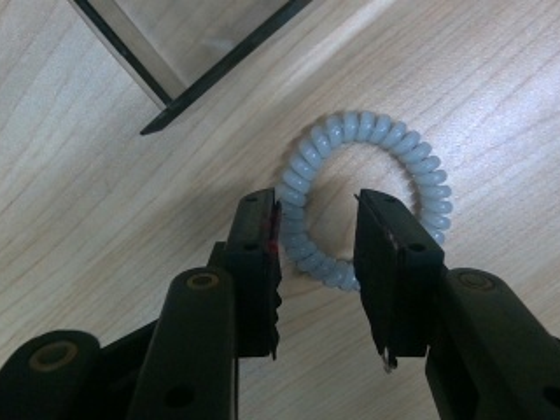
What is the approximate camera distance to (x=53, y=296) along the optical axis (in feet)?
0.41

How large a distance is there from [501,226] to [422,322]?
6.4 centimetres

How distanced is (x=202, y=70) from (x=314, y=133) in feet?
0.12

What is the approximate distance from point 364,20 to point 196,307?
9.2cm

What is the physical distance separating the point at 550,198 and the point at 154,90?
0.12 m

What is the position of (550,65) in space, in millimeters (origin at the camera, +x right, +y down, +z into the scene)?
(79, -43, 110)

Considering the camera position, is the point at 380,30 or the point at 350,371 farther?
the point at 350,371

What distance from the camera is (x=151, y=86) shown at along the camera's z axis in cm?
6.1

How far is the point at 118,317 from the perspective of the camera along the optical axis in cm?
12.5

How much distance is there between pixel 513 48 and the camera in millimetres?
109

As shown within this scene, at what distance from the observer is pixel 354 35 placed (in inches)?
4.28

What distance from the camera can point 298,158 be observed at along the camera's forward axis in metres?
0.11

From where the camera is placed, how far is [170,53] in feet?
0.36

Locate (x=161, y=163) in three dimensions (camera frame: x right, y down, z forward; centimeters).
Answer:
(-3.6, -1.4, 11.5)

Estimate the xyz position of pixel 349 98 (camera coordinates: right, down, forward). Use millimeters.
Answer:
(20, -33, 112)

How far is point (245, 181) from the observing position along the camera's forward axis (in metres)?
0.12

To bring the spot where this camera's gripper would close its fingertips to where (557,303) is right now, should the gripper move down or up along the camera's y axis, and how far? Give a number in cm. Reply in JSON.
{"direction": "down", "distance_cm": 2.5}

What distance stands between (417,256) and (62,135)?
10.6 cm

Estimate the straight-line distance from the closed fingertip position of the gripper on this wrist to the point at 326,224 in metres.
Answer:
0.005

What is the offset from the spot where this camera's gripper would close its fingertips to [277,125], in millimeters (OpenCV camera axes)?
(-11, -32, 1)

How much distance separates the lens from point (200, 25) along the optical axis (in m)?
0.11

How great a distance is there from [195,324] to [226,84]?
75mm

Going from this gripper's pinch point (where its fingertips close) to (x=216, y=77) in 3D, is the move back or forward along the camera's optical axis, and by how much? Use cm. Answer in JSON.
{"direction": "back", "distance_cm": 5.3}
